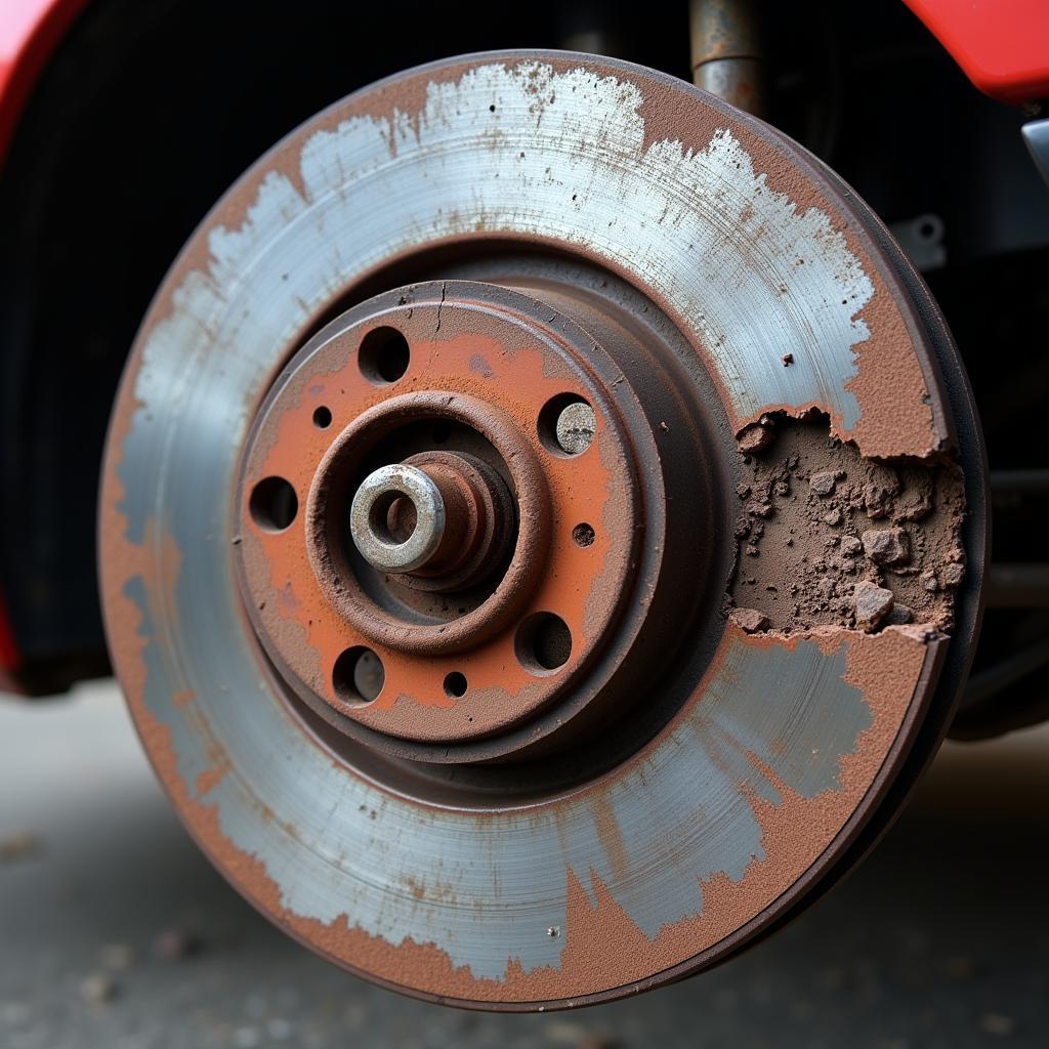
Would the rusty brake rotor @ <540, 530> make it through a 0.69 m-wide passage? (yes/no)
Answer:
Yes.
Planning a pinch grasp on the wheel hub @ <454, 516>: how wide is it? Tell me briefly.
Answer:
The wheel hub @ <454, 516> is approximately 0.145 m in width.
Can you measure the wheel hub @ <454, 516> to the rusty brake rotor @ <540, 530>? Tell me briefly.
Answer:
As the crow flies, the wheel hub @ <454, 516> to the rusty brake rotor @ <540, 530> is 0.026 m.
